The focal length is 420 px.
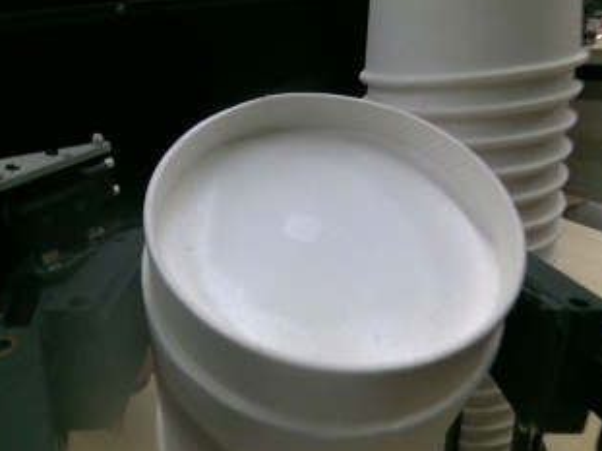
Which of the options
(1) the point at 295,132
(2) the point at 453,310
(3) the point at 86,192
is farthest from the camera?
(3) the point at 86,192

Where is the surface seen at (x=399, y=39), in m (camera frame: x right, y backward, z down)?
(0.039, -0.172, -0.075)

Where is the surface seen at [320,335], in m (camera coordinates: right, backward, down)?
(0.003, -0.065, 0.017)

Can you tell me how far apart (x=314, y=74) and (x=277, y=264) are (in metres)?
1.359

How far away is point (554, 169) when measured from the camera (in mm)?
176

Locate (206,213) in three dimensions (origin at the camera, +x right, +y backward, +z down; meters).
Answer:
(-0.017, -0.075, -0.002)

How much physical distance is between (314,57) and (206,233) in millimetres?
1361

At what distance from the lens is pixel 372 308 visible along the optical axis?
69mm

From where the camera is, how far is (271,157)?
3.42 inches

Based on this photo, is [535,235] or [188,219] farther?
[535,235]

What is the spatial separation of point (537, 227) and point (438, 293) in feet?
0.431

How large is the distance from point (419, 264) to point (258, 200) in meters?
0.031

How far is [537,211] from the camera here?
179 millimetres

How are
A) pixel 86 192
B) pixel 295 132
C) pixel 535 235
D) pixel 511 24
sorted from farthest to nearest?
pixel 86 192
pixel 535 235
pixel 511 24
pixel 295 132

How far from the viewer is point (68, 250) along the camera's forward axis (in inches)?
8.79

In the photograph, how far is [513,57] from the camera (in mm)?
159

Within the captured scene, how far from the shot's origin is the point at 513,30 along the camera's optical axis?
0.513 ft

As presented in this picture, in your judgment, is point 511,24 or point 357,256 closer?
point 357,256

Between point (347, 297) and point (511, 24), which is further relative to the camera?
point (511, 24)

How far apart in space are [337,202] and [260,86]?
4.190ft

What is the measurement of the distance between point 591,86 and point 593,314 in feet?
5.632

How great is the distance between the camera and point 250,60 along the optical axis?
124.5 centimetres

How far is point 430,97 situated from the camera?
0.169 m
